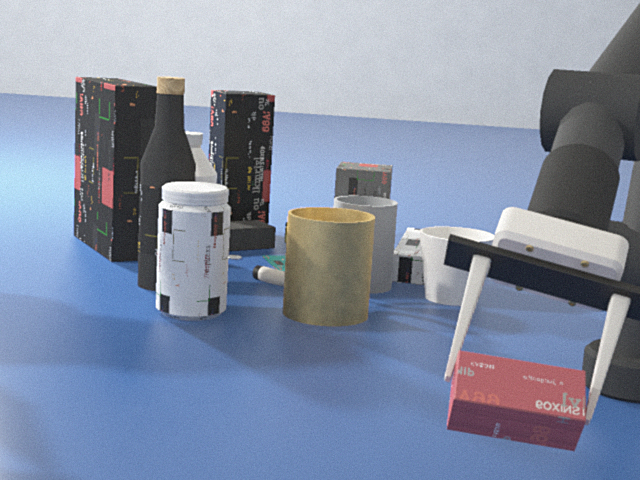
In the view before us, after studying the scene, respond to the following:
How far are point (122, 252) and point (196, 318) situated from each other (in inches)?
10.60

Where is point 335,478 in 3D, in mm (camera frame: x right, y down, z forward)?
(10, 157, 678)

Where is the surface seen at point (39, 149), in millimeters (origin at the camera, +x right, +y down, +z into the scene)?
(-623, -201, 2289)

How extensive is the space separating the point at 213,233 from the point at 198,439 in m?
0.317

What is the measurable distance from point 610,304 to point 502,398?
11.1cm

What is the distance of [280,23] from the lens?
377.2cm

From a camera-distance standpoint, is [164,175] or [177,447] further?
[164,175]

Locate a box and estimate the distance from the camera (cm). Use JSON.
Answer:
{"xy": [517, 400], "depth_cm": 55.3}

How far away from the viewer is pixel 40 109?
3.300 metres

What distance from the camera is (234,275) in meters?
1.223

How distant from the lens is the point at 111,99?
1223 mm

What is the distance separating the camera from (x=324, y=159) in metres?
2.431

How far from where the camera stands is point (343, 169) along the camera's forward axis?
4.051 feet

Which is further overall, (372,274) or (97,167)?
(97,167)

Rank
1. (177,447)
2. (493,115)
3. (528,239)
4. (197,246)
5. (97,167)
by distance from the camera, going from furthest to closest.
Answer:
(493,115) > (97,167) > (197,246) > (177,447) > (528,239)

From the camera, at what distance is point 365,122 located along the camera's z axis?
3580 mm

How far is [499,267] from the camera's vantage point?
0.642m

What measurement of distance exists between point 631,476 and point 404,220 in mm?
982
